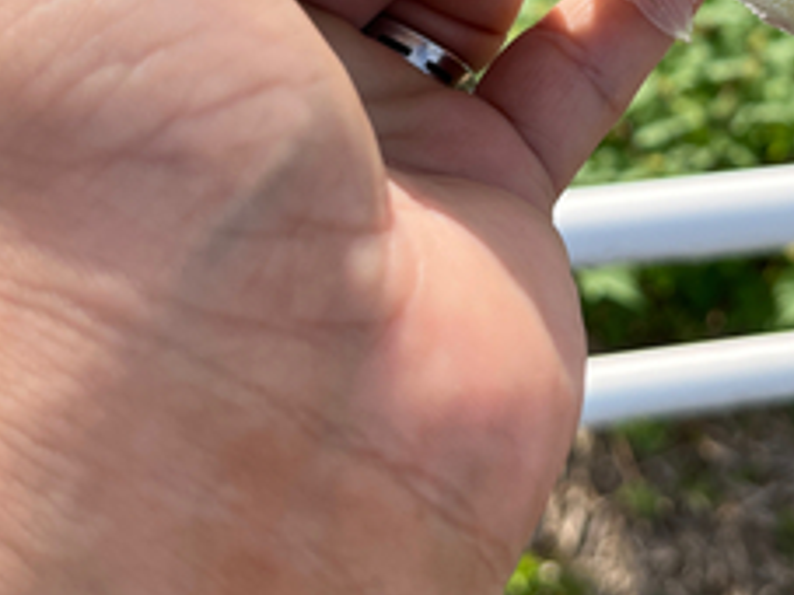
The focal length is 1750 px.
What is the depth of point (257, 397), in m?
0.243
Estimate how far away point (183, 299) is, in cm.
24.1
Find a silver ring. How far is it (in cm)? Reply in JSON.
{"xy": [421, 50], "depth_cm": 31.8}
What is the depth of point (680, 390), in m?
0.417
